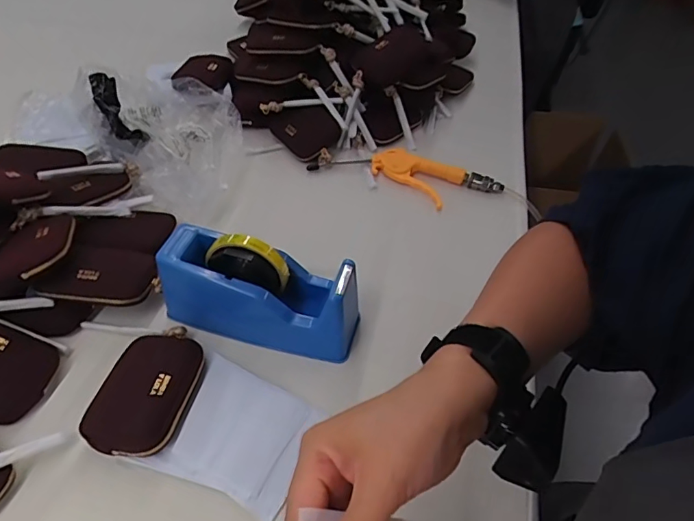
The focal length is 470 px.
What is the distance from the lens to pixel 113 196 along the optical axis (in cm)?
59.6

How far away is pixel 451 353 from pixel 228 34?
3.631ft

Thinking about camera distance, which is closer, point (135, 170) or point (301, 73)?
point (135, 170)

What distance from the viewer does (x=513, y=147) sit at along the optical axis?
3.594 ft

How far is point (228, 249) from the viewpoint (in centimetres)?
46.1

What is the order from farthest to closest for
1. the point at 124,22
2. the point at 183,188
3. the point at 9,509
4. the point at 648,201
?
the point at 124,22
the point at 183,188
the point at 9,509
the point at 648,201

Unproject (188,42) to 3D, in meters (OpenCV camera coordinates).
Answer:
(-0.417, -0.571, 1.245)

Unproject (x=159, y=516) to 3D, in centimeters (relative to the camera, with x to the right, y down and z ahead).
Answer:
(-15.8, 21.6, 40.1)

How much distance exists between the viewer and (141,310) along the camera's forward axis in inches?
20.41

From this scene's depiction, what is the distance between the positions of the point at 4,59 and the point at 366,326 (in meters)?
1.203

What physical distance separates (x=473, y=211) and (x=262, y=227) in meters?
0.303

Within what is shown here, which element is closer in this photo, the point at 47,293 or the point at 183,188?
the point at 47,293

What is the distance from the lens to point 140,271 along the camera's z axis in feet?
1.787

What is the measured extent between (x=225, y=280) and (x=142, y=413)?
0.453 feet

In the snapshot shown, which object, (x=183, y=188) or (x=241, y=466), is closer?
(x=241, y=466)

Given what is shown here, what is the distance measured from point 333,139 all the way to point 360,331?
0.351 meters

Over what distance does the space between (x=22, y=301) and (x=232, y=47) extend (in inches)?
27.05

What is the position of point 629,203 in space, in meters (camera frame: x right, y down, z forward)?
(0.193, -0.039, 0.325)

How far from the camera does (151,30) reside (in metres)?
1.300

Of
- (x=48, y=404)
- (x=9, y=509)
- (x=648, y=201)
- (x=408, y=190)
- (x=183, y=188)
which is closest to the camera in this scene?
(x=648, y=201)

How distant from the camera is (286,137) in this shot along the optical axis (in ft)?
2.443

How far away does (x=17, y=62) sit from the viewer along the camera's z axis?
1.173 m

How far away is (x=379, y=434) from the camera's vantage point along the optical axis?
246 mm
